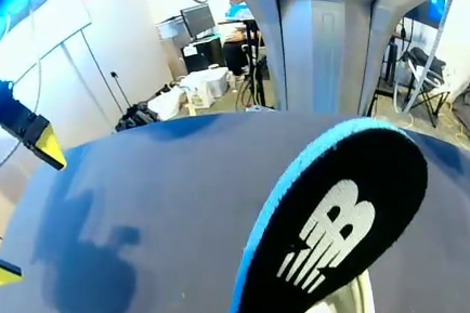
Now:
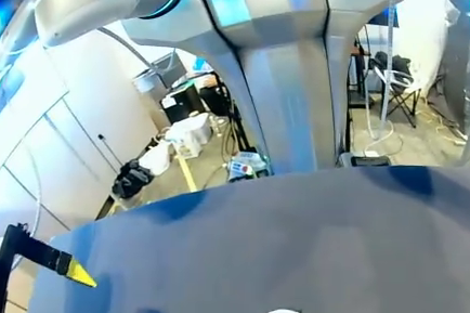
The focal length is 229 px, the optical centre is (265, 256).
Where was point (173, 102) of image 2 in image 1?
[195, 51]
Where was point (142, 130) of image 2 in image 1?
[157, 75]
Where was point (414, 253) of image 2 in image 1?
[438, 219]
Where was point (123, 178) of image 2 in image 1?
[129, 118]
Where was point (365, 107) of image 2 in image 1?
[391, 95]
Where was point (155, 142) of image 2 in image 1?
[168, 88]
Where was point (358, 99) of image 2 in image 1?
[385, 86]
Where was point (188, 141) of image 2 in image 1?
[203, 91]
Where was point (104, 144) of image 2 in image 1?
[115, 82]
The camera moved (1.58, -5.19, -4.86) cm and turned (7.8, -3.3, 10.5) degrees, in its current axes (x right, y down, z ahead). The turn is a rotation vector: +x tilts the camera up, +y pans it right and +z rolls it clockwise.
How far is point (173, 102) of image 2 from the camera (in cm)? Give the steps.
In image 1: (195, 51)
Lens distortion: too large to triangulate
Depth ≈ 181.3 cm
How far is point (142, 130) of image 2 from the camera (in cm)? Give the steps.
In image 1: (157, 75)
Lens distortion: too large to triangulate
Depth ≈ 207.1 cm
